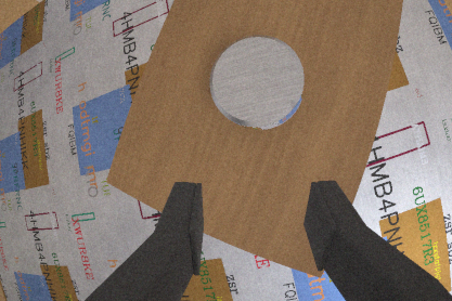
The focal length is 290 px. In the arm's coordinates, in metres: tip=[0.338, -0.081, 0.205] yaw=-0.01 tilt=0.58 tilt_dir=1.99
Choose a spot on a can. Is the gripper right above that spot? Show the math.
Can: at (257, 81)
Going straight down, the gripper lands at: (286, 175)
Offset right in the image ≈ -0.021 m
Offset up in the image ≈ 0.082 m
Image right, in the arm's axes = (cos(yaw), sin(yaw)) = (cos(-0.01), sin(-0.01)) = (1.000, -0.010)
Image up, in the arm's axes = (-sin(yaw), cos(yaw)) = (0.010, 1.000)
Move = offset right * image right + offset up * image up = -0.021 * (1.000, -0.010) + 0.082 * (0.010, 1.000) = (-0.020, 0.082) m
Target = tip + move = (0.338, -0.081) + (-0.020, 0.082) = (0.318, 0.001) m
Distance to move = sqrt((-0.020)^2 + 0.082^2) = 0.084 m
Lined up (within 0.02 m)? 0.084 >= 0.02, so no
